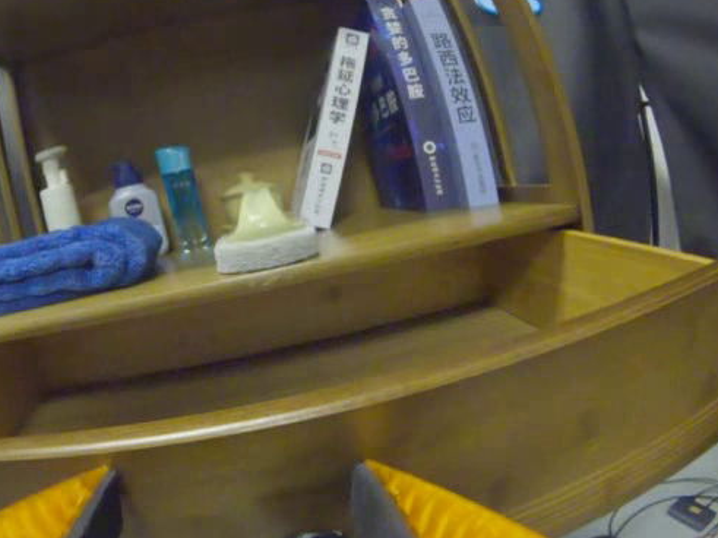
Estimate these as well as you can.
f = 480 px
<question>What distance is there between the folded blue towel near 53,265 and the pump bottle near 56,189? Give it in centimeters. Roughly is fine. Digits only.</question>
<answer>25</answer>
<question>what is the distance from camera to the pump bottle near 56,189 minus the distance to the folded blue towel near 53,265
Give it in centimeters. Roughly is fine. Digits only.</question>
<answer>18</answer>
<question>Can you estimate how far the countertop near 401,240 is from pixel 572,404? Give it in centimeters. Roughly is fine. Digits only.</question>
<answer>20</answer>
<question>How far does the camera sit from the countertop near 401,240? Give it in centimeters. Roughly is fine. Digits only.</question>
<answer>34</answer>
<question>Which is farther away in this picture, pixel 465,85 or pixel 9,279?</question>
<answer>pixel 465,85</answer>
